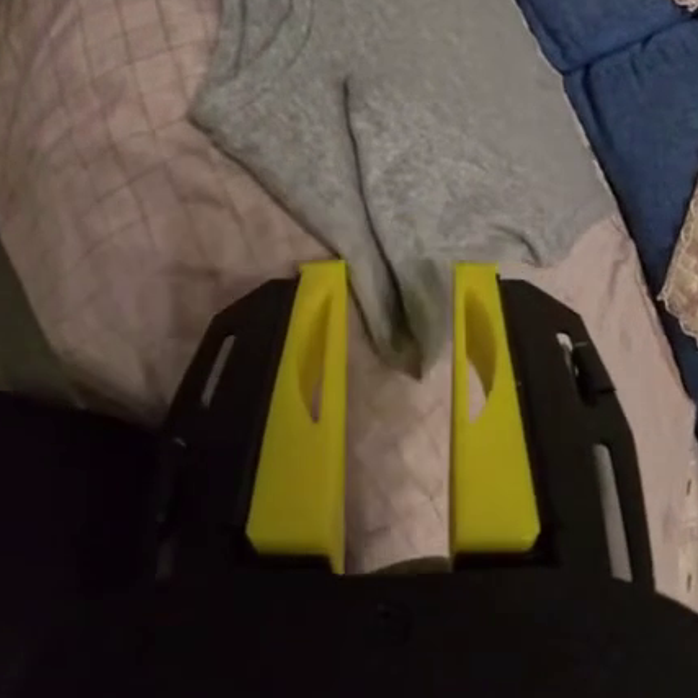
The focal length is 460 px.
range to the point at (434, 89) - 32.5 cm
the point at (445, 67) distance to camera - 34.5 cm
the point at (434, 89)–the point at (301, 237) distance - 20.2 cm
estimated depth of the point at (249, 187) - 21.7 cm
